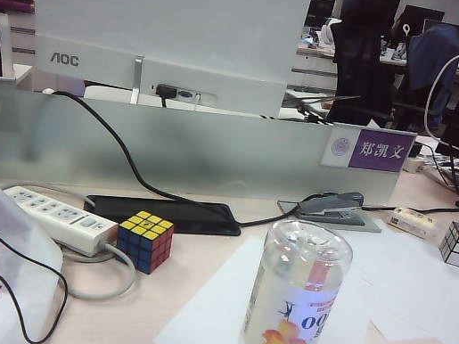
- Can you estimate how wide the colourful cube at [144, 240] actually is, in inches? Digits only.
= 2.9
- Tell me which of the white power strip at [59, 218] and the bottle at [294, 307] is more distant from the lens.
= white power strip
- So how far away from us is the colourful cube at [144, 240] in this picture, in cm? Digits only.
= 53.3
